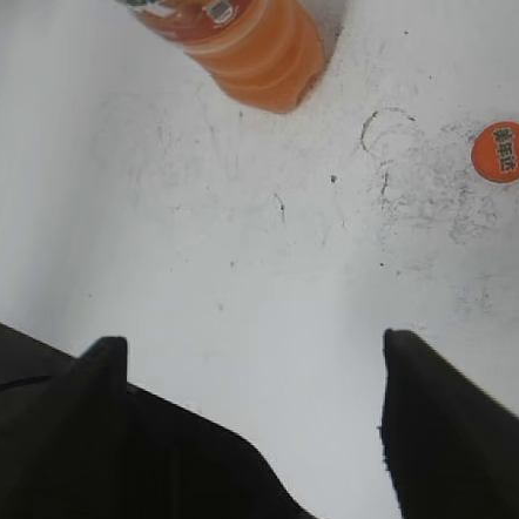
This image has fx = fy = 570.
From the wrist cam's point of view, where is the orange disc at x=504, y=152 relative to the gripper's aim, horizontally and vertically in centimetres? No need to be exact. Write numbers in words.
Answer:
Right by thirteen centimetres; up by zero centimetres.
